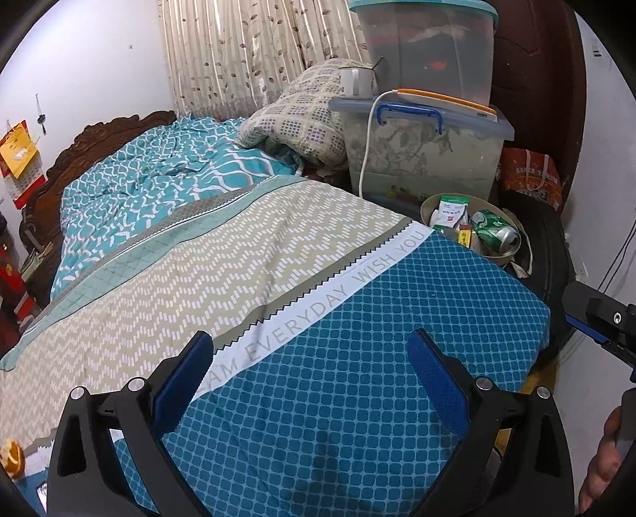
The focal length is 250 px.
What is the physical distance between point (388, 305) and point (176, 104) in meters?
2.580

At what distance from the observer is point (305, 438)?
177 millimetres

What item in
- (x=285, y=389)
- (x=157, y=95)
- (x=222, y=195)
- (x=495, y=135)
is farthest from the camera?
(x=157, y=95)

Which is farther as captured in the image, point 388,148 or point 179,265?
point 388,148

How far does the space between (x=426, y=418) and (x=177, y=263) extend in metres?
0.443

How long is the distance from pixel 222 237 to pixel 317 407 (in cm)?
36.1

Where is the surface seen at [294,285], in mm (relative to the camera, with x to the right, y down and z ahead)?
(-23, 24, 318)

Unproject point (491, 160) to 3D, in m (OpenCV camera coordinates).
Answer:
(0.406, -0.244, 0.404)

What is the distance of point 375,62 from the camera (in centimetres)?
43.7

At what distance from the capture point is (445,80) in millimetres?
377

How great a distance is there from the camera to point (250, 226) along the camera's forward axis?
45.8cm

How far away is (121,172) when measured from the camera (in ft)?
4.040

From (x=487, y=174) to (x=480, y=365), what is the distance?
18.30 inches

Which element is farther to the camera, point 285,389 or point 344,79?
point 344,79

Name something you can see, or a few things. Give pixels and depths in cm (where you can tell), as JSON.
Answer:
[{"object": "white cable", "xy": [367, 138]}, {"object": "mug", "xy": [353, 81], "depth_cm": 44.0}, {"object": "green drink can", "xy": [494, 234], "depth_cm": 33.1}, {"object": "pillow", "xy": [302, 119], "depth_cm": 61.5}, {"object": "tan waste bin", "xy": [509, 255], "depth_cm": 31.3}, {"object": "orange bag", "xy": [530, 179]}]

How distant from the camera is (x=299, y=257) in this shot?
364 millimetres

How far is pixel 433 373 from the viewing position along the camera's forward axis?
84 millimetres

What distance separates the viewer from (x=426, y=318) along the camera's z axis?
250 millimetres
